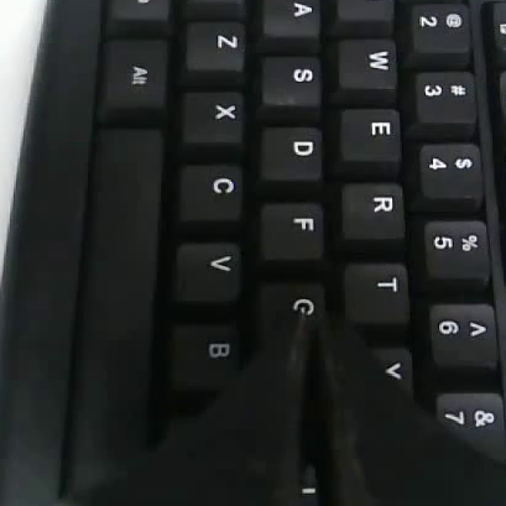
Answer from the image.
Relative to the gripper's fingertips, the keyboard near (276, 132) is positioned 1 centimeter to the left, 4 centimeters up and 4 centimeters forward.
